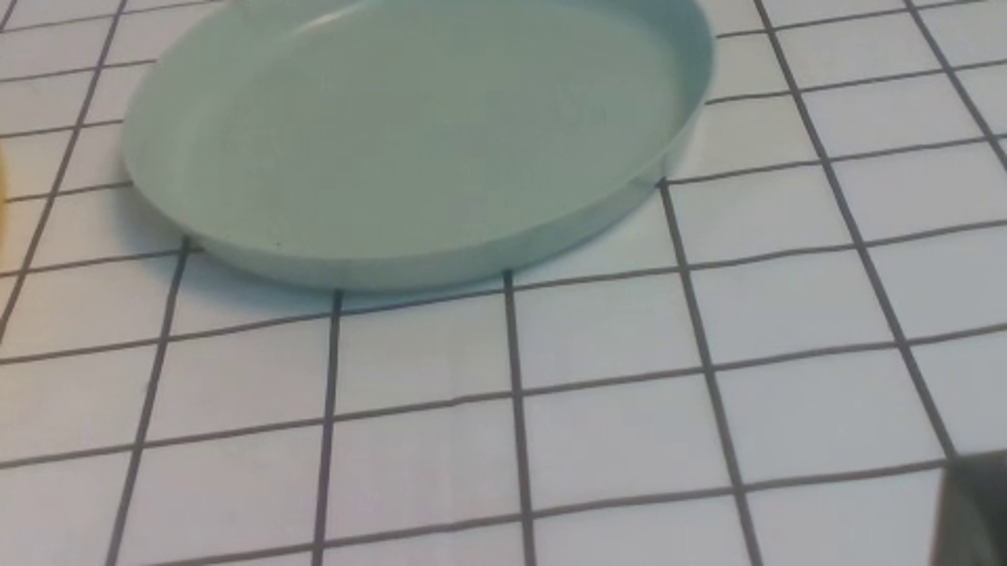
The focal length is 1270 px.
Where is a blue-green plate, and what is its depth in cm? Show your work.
Location: (420, 114)
Endpoints: (124, 157), (712, 73)
Size in the image = sqrt((712 - 124)^2 + (157 - 73)^2) = 594 px
Physical size: about 18.3 cm
Distance = focal length * physical size / size in the image = 1270 * 18.3 / 594 = 39.1 cm
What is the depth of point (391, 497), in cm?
30.3
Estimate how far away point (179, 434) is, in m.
0.328
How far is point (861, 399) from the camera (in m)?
0.309
